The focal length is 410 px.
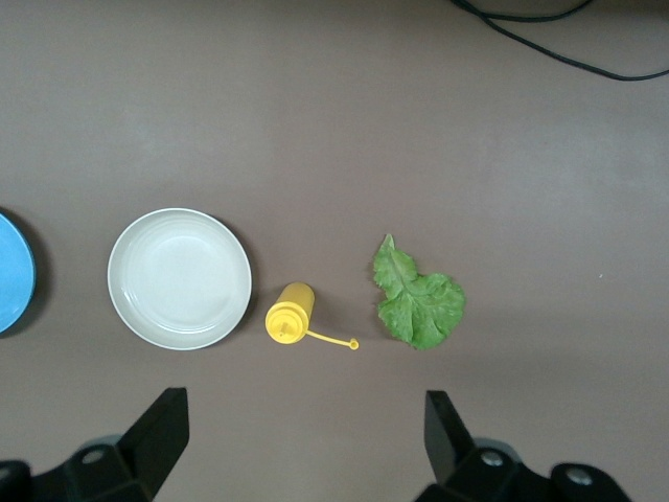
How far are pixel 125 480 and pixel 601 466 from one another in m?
0.745

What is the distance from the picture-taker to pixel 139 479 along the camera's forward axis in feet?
0.371

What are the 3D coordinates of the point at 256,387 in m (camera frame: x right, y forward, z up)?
(-0.120, 0.601, -0.200)

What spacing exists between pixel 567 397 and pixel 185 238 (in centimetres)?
61.0

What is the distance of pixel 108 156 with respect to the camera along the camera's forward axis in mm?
561

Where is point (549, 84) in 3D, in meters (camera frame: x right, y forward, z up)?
(0.292, 0.552, 0.232)

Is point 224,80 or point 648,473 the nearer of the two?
point 224,80

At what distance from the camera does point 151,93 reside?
55.1 centimetres

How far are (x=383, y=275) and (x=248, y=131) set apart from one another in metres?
0.274

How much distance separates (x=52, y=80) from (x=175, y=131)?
17.8 cm

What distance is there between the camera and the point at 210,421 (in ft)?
1.991

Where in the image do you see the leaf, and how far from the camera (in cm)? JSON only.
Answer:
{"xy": [420, 298], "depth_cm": 56.5}

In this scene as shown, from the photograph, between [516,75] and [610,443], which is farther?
[610,443]

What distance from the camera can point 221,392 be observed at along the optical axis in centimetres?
60.2

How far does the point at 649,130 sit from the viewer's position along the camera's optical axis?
22.02 inches

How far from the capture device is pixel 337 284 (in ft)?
1.917

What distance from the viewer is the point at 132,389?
600 millimetres

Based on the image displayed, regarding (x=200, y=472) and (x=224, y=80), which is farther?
(x=200, y=472)
